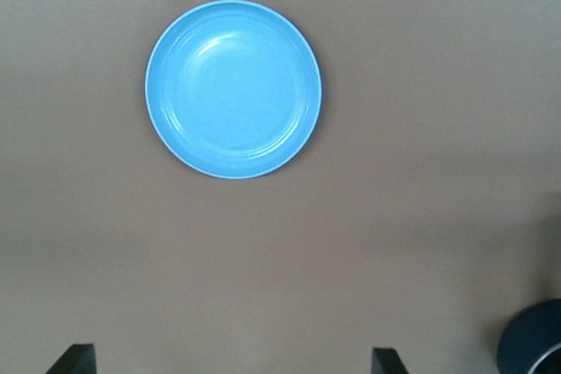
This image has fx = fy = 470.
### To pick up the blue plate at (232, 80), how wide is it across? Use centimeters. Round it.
20 centimeters

